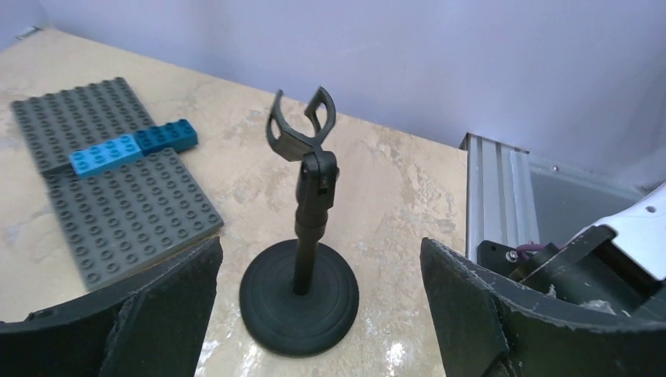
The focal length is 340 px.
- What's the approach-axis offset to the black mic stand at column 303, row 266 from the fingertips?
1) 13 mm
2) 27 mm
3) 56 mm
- 3) 56 mm
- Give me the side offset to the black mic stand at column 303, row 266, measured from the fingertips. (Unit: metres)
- 0.020 m to the left
